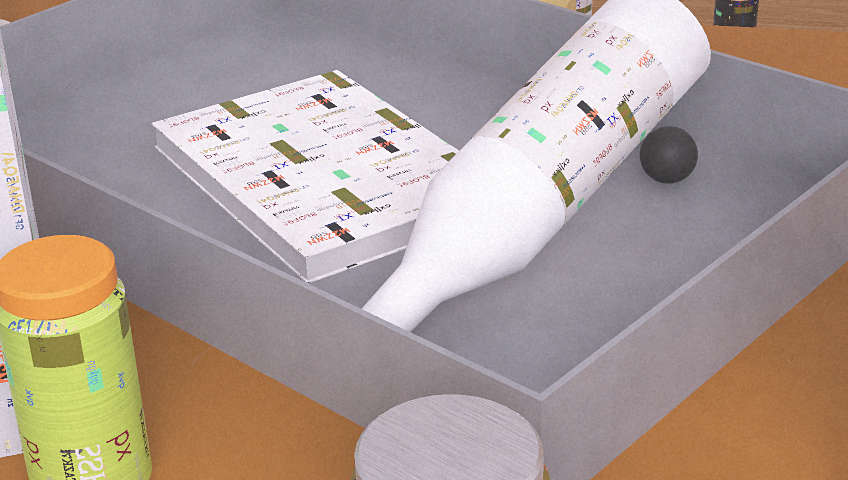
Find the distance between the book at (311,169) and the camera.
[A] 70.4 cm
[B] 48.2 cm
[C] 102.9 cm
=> C
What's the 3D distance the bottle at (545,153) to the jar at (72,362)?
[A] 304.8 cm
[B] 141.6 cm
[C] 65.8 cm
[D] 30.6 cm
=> D
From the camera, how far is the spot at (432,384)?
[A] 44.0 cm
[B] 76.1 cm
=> B
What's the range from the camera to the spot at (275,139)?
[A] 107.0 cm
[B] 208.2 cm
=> A
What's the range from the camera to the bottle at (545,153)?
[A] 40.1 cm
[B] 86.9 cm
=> B
